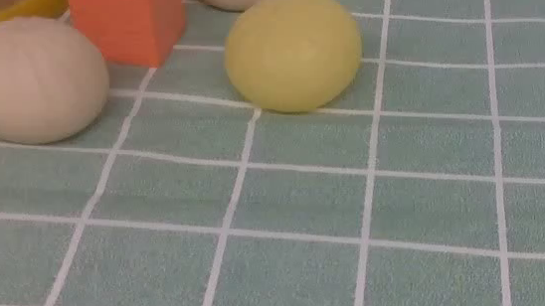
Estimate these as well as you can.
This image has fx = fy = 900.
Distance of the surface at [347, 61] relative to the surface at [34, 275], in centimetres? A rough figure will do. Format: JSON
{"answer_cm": 14}
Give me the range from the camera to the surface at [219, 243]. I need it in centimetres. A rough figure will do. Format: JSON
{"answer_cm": 30}
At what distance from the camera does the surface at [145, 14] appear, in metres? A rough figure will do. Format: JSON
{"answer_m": 0.37}
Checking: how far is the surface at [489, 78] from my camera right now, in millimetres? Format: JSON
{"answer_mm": 366}
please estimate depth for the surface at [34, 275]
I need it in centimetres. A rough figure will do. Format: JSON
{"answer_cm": 30}
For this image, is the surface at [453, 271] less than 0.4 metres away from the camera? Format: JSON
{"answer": true}
